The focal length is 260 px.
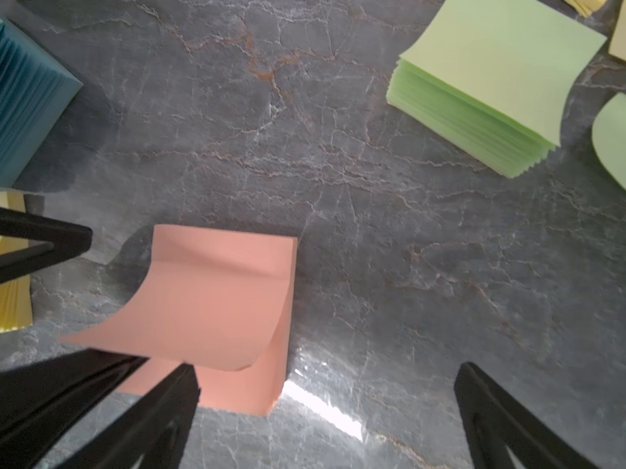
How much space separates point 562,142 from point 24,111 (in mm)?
300

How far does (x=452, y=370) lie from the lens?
13.8 centimetres

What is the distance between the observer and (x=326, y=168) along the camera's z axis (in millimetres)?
149

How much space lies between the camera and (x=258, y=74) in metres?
0.156

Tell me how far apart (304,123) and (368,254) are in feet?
0.259

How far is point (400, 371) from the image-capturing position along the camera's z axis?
0.141 meters

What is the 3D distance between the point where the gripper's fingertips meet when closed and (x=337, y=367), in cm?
5.4

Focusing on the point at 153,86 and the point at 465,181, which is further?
the point at 153,86

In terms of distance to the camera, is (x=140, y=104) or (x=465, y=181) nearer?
(x=465, y=181)

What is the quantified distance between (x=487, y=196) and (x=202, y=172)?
16.1 centimetres

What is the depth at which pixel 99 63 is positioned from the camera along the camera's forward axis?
17.0 centimetres

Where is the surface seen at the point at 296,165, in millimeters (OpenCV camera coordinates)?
(-9, -37, 152)

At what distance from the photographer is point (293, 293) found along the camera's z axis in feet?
0.493

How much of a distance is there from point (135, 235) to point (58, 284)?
56 millimetres

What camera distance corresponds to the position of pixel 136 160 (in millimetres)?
165

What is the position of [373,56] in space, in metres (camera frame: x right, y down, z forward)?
(0.035, -0.096, 0.147)

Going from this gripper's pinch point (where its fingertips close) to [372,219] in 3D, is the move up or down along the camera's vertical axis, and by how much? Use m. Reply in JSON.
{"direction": "up", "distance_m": 0.056}

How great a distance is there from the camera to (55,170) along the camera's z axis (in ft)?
0.565

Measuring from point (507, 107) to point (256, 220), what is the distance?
136 millimetres

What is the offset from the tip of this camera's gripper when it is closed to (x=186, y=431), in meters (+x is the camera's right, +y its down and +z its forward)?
(-0.049, 0.016, 0.000)

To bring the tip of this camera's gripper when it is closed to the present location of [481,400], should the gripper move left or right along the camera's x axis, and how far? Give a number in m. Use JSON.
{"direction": "right", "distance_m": 0.048}

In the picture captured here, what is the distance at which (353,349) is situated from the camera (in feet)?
0.476

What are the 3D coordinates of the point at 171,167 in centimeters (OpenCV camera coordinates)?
(-8.4, -3.8, 16.2)

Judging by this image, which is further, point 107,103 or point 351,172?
point 107,103

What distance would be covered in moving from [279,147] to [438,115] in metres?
0.087
